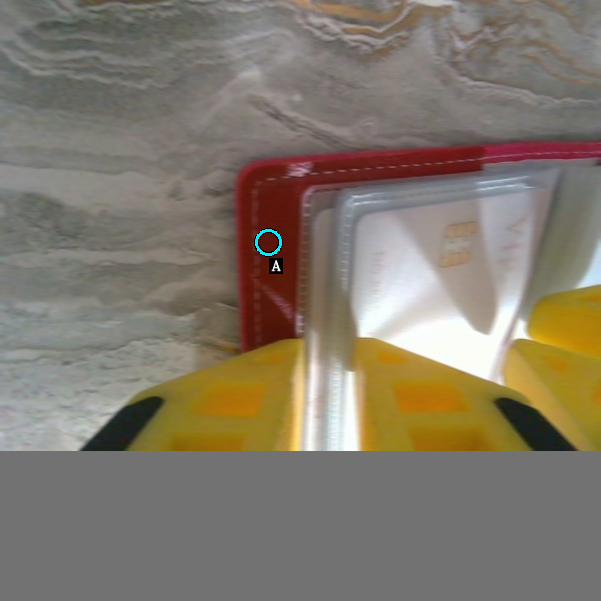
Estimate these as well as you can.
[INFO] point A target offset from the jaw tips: left 1.2 cm / up 3.2 cm / forward 0.1 cm
